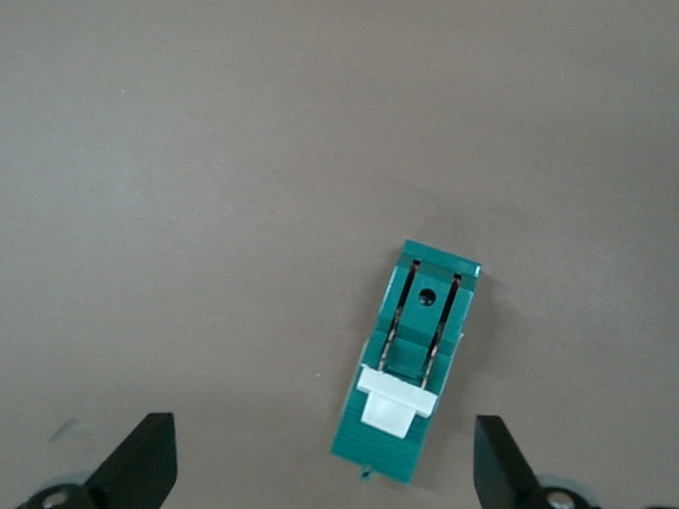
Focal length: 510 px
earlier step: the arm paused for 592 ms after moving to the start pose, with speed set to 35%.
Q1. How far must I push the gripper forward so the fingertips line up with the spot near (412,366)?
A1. roughly 9 centimeters

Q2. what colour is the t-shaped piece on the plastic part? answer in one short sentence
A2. the t-shaped piece is white.

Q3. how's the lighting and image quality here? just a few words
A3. soft, slightly dim, a bit grainy

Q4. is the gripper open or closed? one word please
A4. open

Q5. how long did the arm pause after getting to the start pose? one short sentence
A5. it paused for 592 ms.

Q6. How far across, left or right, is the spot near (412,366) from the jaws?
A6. right: 4 centimeters

